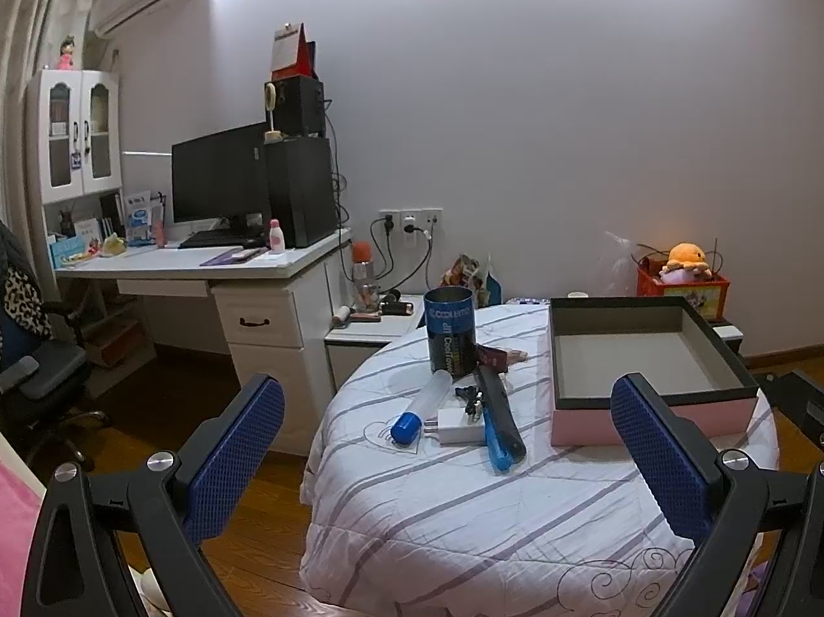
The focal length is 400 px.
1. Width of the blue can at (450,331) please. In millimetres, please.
Approximately 62 millimetres.
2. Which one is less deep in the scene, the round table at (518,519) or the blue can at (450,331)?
I'd say the round table.
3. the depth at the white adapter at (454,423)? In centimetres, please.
39.5 centimetres, roughly.
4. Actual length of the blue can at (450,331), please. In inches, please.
Probably 5.0 inches.
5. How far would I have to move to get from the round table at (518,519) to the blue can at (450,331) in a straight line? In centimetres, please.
I'd say 26.4 centimetres.
